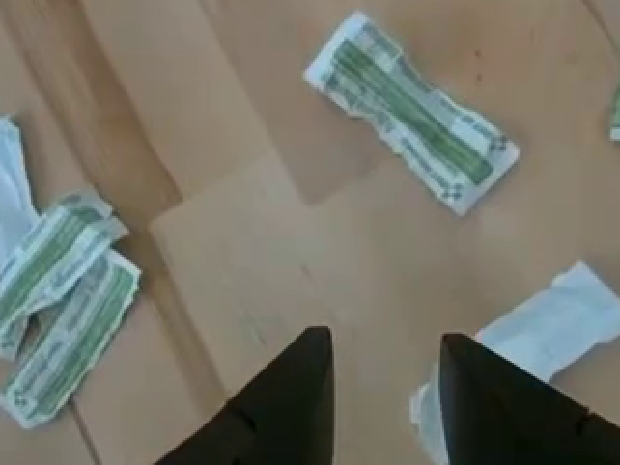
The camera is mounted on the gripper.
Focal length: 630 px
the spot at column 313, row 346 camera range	9.9 centimeters
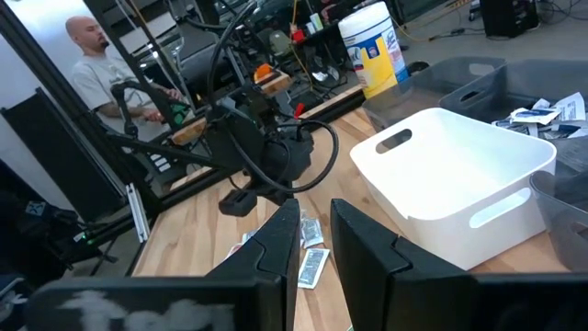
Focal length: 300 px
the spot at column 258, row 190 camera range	40.9 centimeters
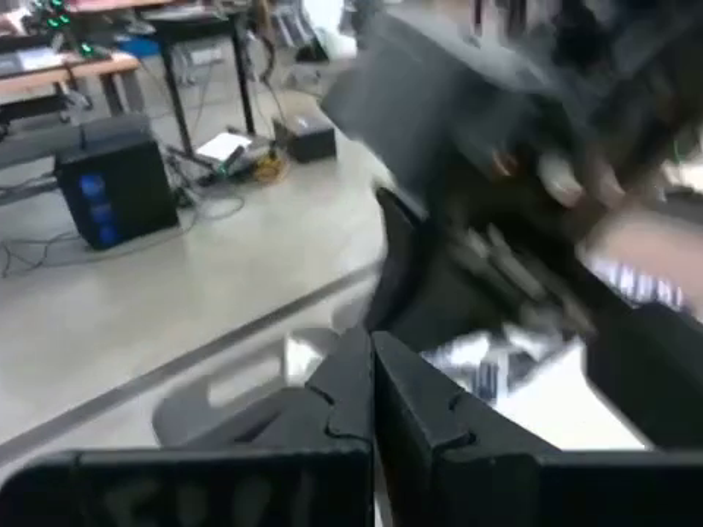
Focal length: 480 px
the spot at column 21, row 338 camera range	185.5 centimeters
